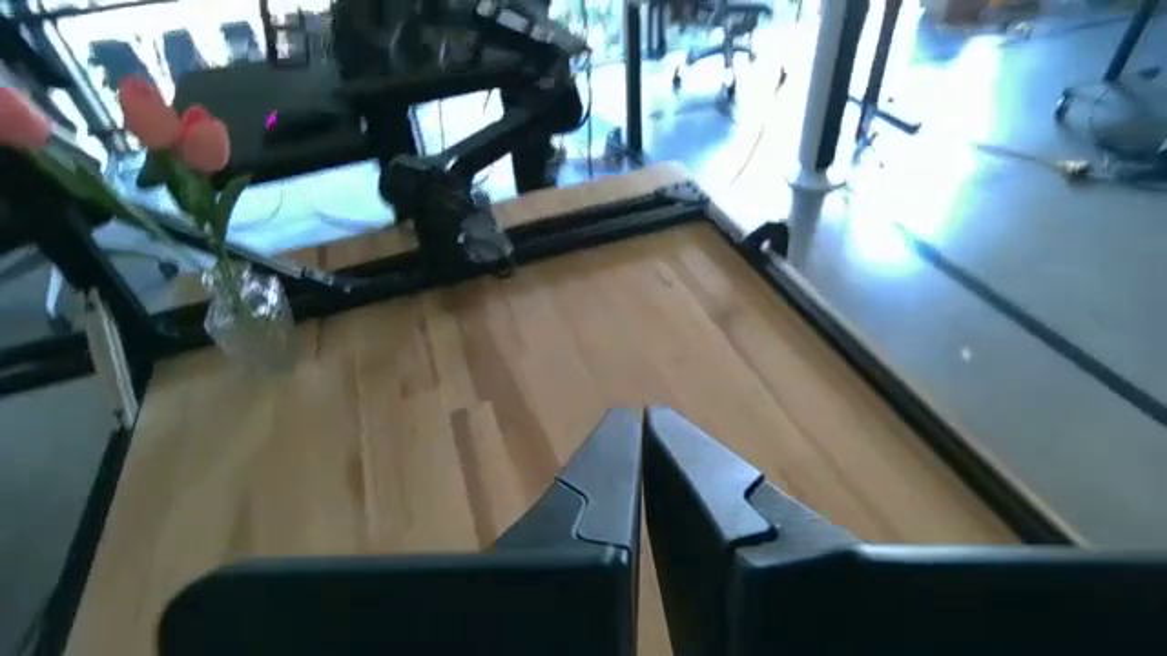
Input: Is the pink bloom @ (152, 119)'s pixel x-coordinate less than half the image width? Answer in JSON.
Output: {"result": "yes"}
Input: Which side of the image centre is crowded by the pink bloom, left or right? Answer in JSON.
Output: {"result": "left"}
